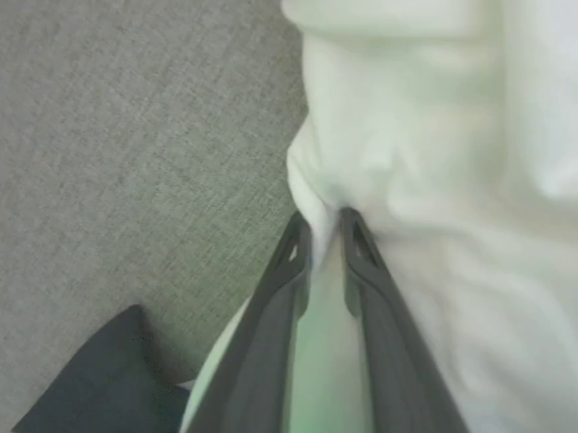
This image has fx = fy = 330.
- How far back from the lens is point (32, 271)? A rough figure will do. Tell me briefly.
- 127 mm from the camera.
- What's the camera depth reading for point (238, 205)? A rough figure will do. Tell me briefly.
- Close to 97 mm.
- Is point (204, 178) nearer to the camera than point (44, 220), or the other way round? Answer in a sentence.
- Point (204, 178) is closest.
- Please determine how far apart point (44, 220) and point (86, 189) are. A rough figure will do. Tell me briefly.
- Straight line: 23 mm.
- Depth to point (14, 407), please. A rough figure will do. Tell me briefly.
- Somewhere near 155 mm.
